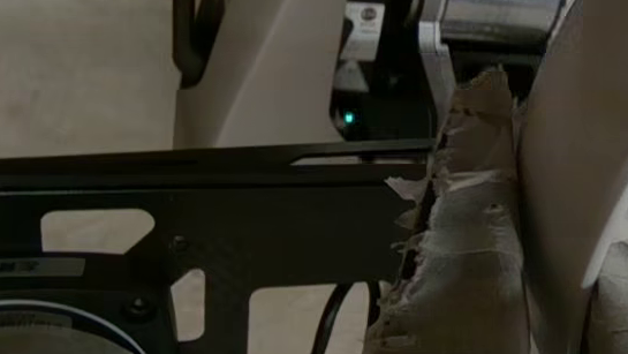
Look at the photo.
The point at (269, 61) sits 26.3 inches from the camera.
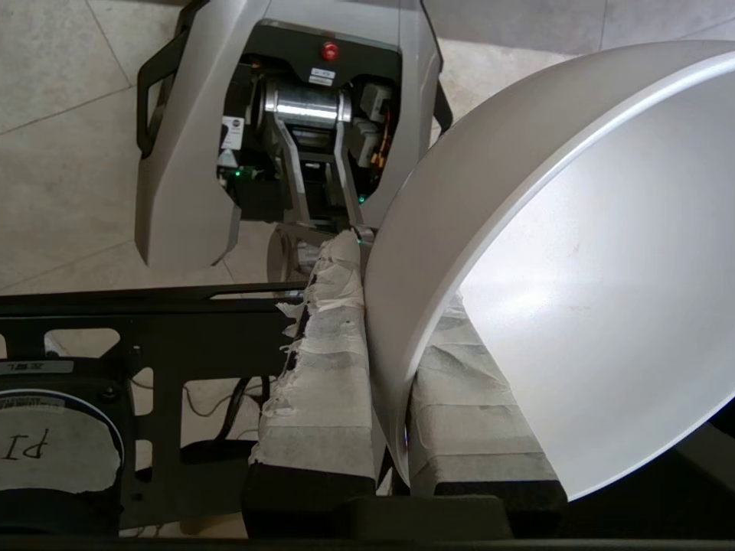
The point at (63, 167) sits 40.5 inches from the camera.
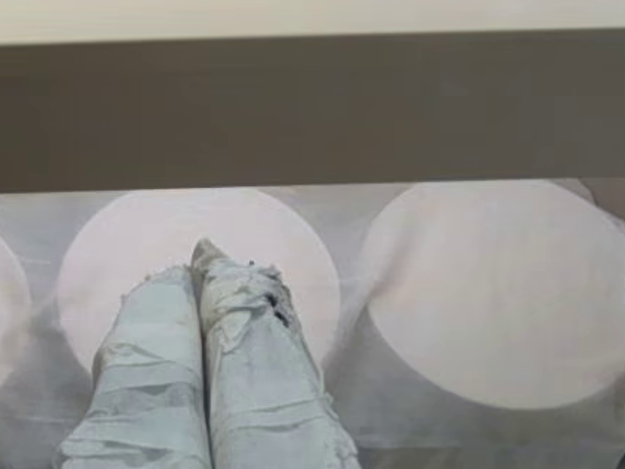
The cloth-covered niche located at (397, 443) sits 30.5 inches from the camera.
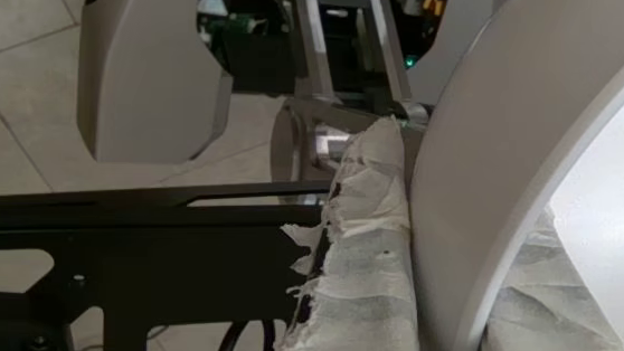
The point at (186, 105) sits 38.6 inches from the camera.
